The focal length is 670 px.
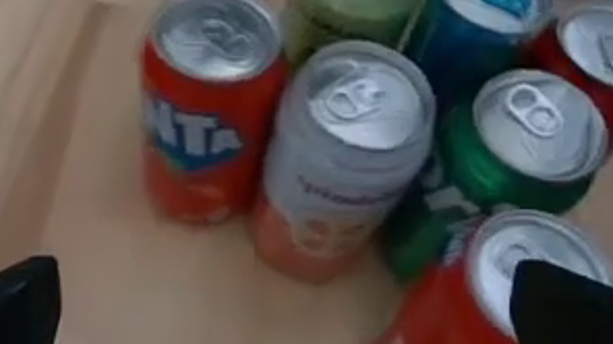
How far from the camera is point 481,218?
29.0 cm

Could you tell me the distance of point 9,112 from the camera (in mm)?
377

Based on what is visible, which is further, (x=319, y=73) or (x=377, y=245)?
(x=377, y=245)

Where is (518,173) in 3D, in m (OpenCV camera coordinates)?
(0.082, 0.000, 0.272)

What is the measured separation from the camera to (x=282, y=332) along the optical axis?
1.117ft

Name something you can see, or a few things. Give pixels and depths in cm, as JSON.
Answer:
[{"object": "cans", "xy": [396, 152], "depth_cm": 26.8}]

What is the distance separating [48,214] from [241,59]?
15.1 cm

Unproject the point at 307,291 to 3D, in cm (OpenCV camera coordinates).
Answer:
(0.0, 6.3, 35.6)

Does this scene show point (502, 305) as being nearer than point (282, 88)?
Yes

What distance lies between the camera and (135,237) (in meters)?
0.35

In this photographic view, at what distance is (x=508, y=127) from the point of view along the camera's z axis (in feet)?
0.92

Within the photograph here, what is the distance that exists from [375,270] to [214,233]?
90 mm

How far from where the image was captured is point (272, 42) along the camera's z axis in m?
0.28

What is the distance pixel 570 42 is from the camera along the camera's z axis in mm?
313

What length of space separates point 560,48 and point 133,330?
239 millimetres

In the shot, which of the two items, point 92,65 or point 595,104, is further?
point 92,65

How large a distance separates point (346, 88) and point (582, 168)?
0.10 m

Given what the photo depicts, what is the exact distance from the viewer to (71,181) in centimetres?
36.2
